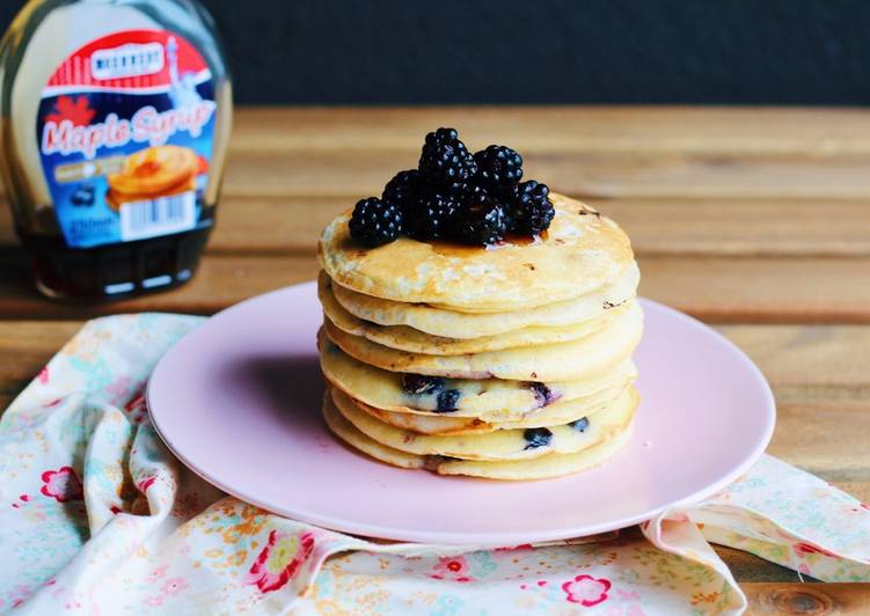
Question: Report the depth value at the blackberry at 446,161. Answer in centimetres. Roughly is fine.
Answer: ~64 centimetres

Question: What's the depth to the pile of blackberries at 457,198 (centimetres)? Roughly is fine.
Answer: ~64 centimetres

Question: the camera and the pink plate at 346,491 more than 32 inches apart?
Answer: Nope

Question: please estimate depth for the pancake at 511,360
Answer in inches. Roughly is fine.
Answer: ~24 inches

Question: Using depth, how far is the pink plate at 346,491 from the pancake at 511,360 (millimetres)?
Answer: ~70 millimetres

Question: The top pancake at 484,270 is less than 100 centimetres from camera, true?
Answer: Yep

